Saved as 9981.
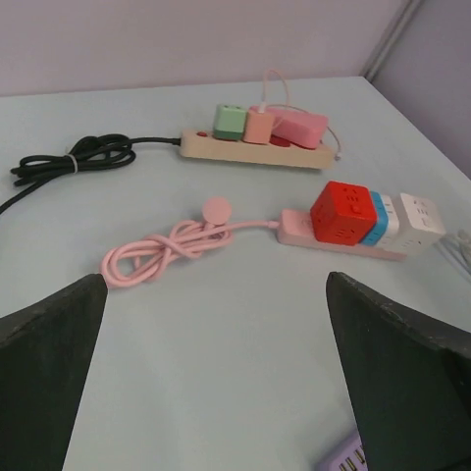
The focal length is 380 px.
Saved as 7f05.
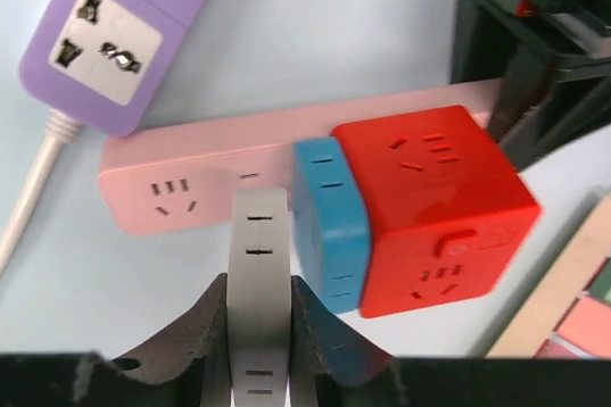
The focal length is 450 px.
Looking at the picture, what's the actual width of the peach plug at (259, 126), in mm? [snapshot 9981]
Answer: 42mm
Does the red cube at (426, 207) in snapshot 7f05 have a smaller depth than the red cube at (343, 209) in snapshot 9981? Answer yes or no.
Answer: yes
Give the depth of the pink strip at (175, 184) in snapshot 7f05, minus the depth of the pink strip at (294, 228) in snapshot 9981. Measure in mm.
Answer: -331mm
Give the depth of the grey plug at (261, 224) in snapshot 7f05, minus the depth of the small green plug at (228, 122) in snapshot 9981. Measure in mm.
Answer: -423mm
